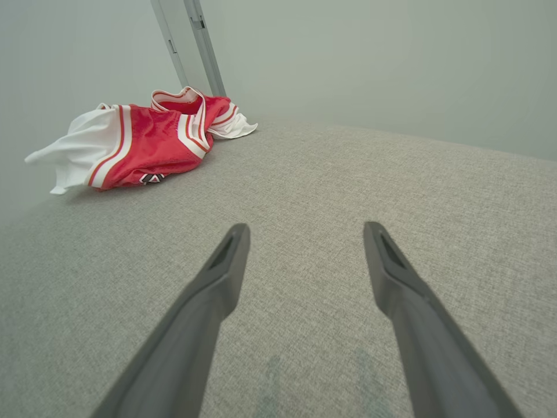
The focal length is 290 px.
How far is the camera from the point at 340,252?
0.207 m

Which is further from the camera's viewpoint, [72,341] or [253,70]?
[253,70]

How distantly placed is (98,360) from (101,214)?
0.602ft

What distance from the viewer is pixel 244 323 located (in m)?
0.183

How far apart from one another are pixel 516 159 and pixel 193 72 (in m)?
0.935

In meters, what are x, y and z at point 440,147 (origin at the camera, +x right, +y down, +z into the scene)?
(0.189, -0.072, 0.321)

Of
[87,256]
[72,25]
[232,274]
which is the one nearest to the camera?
[232,274]

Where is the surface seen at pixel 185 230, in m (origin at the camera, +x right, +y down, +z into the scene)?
(-0.084, 0.020, 0.269)

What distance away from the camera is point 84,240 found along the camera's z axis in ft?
0.975

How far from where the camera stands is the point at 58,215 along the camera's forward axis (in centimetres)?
35.6

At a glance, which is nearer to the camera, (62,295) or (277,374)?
(277,374)

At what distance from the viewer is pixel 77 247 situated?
0.292 m

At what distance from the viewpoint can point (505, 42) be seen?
454mm

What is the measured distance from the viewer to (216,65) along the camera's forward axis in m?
0.951

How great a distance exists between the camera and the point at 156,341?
0.064 metres

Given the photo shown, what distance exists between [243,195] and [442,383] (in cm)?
25.1

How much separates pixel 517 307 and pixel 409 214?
0.310ft

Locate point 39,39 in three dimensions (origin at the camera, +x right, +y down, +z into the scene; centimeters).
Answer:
(-51.1, -36.2, 61.2)

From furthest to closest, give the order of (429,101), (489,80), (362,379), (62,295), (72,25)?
(72,25) > (429,101) > (489,80) > (62,295) > (362,379)

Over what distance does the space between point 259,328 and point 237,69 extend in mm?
897

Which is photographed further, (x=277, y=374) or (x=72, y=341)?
(x=72, y=341)

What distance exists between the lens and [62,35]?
2.103 ft

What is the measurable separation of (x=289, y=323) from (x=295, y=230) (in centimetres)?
8.1
